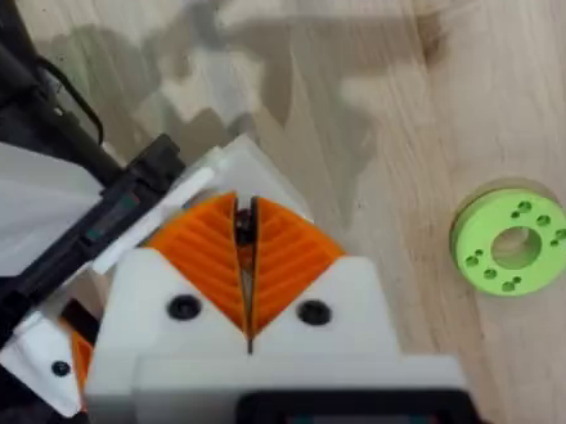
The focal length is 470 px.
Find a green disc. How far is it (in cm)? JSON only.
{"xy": [512, 237], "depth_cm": 38.5}
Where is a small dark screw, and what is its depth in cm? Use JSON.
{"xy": [313, 310], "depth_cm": 12.0}
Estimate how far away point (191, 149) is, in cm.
39.0
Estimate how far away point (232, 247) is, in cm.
15.1
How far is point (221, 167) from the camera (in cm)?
19.9
